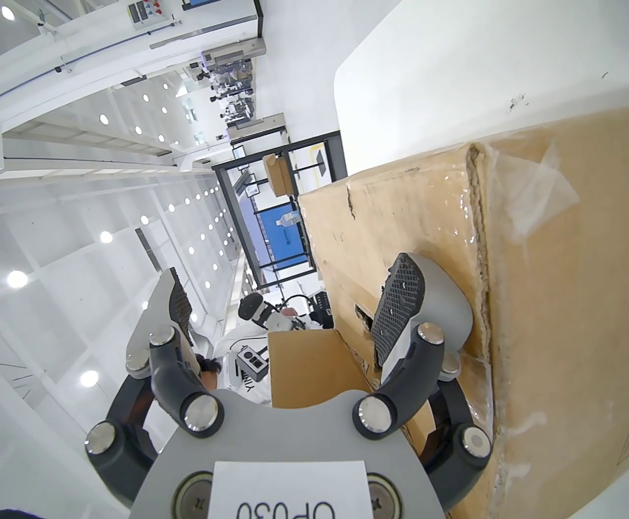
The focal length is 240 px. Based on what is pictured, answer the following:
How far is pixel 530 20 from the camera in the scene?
0.13 meters

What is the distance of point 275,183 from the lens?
1.35 metres

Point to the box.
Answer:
(540, 245)

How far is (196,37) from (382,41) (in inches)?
183.10

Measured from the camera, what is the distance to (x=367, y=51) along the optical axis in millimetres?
328

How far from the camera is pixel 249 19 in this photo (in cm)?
340.8

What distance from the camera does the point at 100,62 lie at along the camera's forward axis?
328.3 centimetres

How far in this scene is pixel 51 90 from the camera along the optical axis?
3.27 metres

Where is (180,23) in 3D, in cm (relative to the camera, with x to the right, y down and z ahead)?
(-180.7, -338.9, 328.2)

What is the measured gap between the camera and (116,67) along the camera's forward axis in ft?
11.26

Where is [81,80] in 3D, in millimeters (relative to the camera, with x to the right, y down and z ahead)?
(-3404, -2624, 3346)

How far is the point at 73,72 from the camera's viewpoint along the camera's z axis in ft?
10.58
